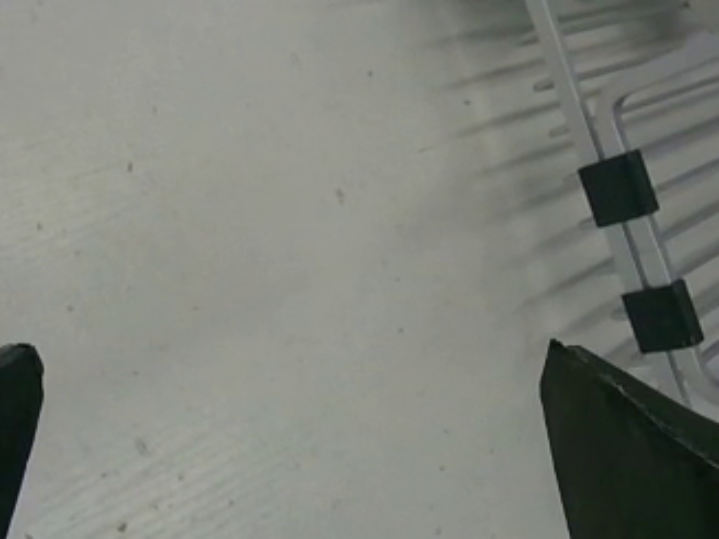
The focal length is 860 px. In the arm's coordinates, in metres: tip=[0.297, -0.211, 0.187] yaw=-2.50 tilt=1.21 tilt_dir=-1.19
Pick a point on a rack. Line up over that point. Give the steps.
Rack: pixel (647, 234)
Where the gripper would land: (1, 460)
Offset right in the image ~ 0.250 m
Offset up in the image ~ 0.105 m
Image right, in the arm's axes = (cos(yaw), sin(yaw)) = (cos(-2.50), sin(-2.50)) = (-0.801, -0.598)
Image up, in the arm's axes = (-sin(yaw), cos(yaw)) = (0.598, -0.801)
Move = offset right * image right + offset up * image up = 0.250 * (-0.801, -0.598) + 0.105 * (0.598, -0.801) = (-0.137, -0.234) m
New position = tip + move = (0.297, -0.211) + (-0.137, -0.234) = (0.160, -0.445) m
Distance to move = sqrt((-0.137)**2 + (-0.234)**2) = 0.271 m
Lined up already (within 0.02 m)? 0.271 >= 0.02, so no
